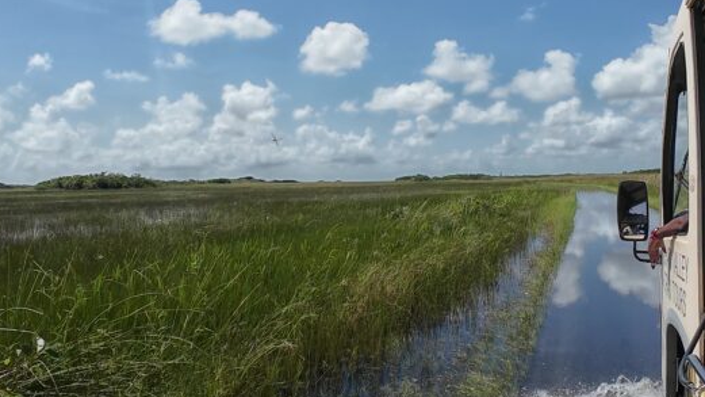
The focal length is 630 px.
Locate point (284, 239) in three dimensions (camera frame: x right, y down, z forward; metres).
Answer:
(-1.06, 0.63, 10.18)

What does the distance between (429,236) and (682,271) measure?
9.20 metres

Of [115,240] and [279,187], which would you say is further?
[279,187]

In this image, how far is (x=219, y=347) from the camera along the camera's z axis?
5175 millimetres

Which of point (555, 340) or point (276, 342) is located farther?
point (555, 340)

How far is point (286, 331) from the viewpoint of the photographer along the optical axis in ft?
18.6

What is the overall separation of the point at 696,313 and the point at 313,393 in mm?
3567

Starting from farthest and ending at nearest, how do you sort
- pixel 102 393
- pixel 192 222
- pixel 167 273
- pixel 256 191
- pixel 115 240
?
pixel 256 191 > pixel 192 222 > pixel 115 240 > pixel 167 273 > pixel 102 393

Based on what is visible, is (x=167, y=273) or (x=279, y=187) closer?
(x=167, y=273)

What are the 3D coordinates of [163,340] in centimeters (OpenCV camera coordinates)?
(-138, 104, 476)

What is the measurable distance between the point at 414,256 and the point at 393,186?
5409cm

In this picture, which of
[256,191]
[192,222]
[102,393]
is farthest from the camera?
[256,191]

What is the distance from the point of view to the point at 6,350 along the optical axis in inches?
154

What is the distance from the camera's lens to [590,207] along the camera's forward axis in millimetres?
30518

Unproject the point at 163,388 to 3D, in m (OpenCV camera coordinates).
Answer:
(-1.25, 1.25, 4.33)

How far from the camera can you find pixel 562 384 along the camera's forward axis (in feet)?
18.8

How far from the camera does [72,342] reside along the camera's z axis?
447 cm

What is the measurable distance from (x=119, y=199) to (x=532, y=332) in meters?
29.0

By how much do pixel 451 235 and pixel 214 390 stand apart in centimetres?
882

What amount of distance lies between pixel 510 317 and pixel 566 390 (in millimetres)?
2391

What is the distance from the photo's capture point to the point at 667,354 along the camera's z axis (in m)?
3.38

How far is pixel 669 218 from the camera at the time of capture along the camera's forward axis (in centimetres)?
394

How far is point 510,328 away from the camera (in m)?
7.41
